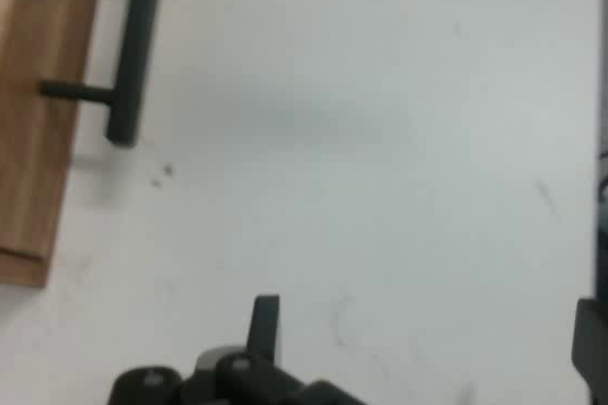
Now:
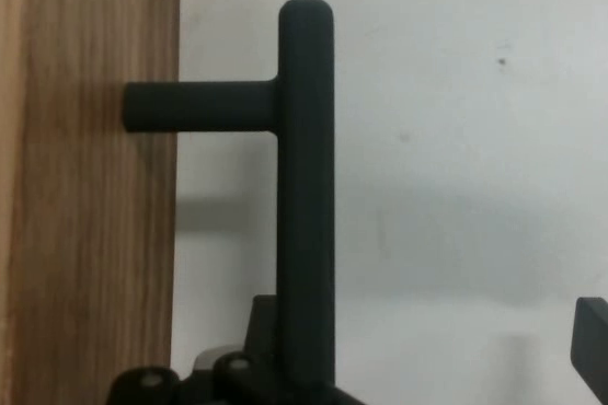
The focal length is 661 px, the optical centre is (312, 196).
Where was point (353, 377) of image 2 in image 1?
[212, 64]
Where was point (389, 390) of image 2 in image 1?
[229, 72]
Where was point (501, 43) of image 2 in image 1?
out of view
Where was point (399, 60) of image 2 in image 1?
out of view
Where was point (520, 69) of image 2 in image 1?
out of view
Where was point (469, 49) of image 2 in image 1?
out of view
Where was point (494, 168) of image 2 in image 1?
out of view
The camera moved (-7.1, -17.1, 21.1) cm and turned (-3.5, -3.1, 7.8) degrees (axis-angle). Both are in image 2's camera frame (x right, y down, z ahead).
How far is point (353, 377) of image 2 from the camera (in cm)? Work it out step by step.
In image 1: (212, 64)
Lens distortion: small
With the camera's turn undone = (212, 64) rotated by (3.5, 3.1, -7.8) degrees = (227, 35)
Parallax in y = 35 - 377 = -342 px
Pixels from centre = 35 - 196 = -161 px
Depth = (focal length * move down - pixels from centre * move ahead) / parallax = (661 * (-17.1) - (-161) * 21.1) / (-342) = (-11303.1 - (-3397.1)) / (-342) = -7906 / (-342) = 23.1 cm
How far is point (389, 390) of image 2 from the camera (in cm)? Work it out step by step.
In image 1: (229, 72)
Lens distortion: small
With the camera's turn undone = (229, 72) rotated by (3.5, 3.1, -7.8) degrees = (245, 41)
Parallax in y = 41 - 390 = -349 px
Pixels from centre = 41 - 196 = -155 px
Depth = (focal length * move down - pixels from centre * move ahead) / parallax = (661 * (-17.1) - (-155) * 21.1) / (-349) = (-11303.1 - (-3270.5)) / (-349) = -8032.6 / (-349) = 23.0 cm
